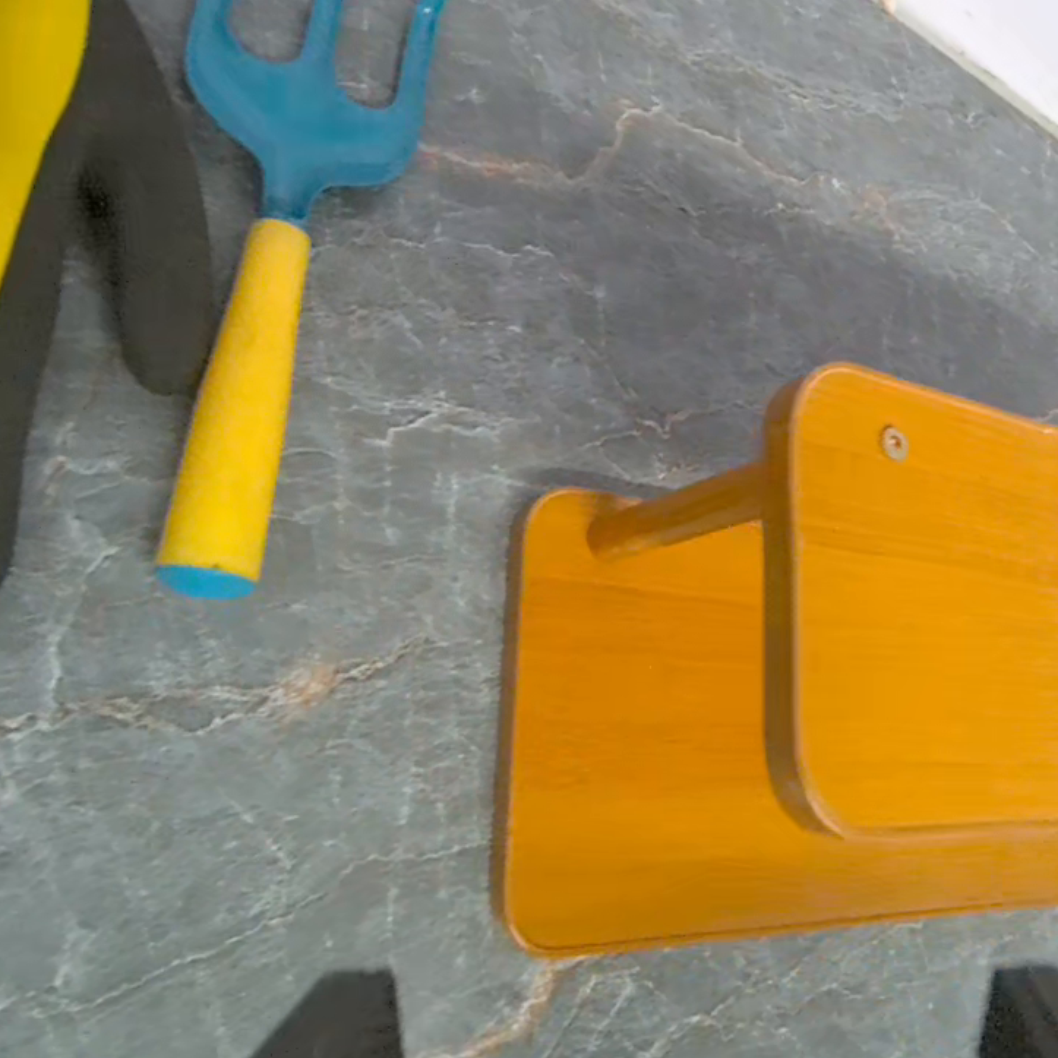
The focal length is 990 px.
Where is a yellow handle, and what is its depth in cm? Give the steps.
Position in the image: (218, 520)
Edge pixels: (203, 597), (272, 218)
Size in pixels = sqrt((272 - 203)**2 + (597 - 218)**2) = 385 px
True size ~ 10.2 cm
Depth = focal length * true size / size in pixels = 990 * 10.2 / 385 = 26.2 cm
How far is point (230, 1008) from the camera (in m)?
0.25
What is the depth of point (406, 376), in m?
0.32
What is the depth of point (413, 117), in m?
0.33
